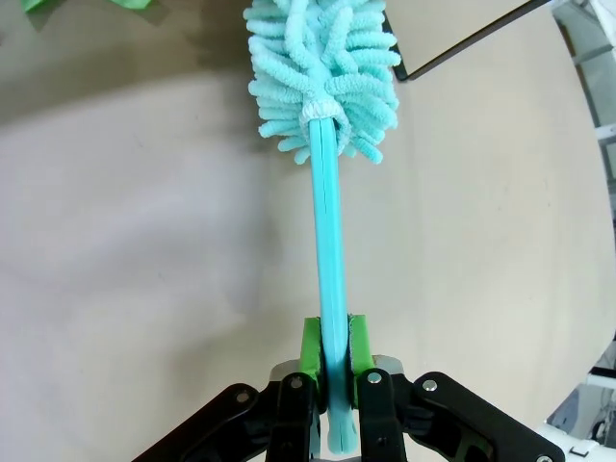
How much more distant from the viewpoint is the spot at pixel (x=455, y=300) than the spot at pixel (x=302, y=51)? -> The spot at pixel (x=455, y=300) sits 5.7 inches further back.
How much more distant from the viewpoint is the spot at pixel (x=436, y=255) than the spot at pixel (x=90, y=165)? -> The spot at pixel (x=436, y=255) sits 3.4 inches further back.
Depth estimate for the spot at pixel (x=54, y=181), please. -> About 6.3 inches.
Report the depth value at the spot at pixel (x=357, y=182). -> 9.1 inches or so.
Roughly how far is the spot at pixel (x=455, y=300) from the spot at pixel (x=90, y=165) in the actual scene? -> 10.8 inches
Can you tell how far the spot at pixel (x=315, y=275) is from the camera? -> It's roughly 8.5 inches from the lens.
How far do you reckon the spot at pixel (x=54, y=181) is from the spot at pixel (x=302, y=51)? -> Approximately 6.1 inches.
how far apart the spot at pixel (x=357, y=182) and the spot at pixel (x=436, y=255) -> About 3.3 inches, straight-line.
